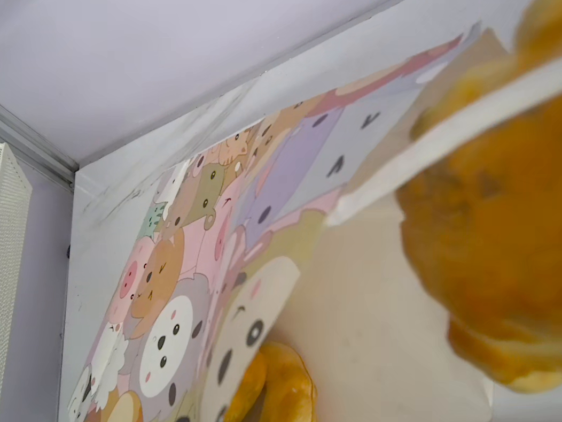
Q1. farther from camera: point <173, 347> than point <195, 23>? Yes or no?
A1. No.

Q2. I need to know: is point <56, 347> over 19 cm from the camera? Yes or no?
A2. Yes.

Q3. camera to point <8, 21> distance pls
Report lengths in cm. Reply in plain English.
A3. Its depth is about 35.6 cm.

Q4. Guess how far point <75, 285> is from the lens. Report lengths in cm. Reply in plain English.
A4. Estimated at 42.5 cm.

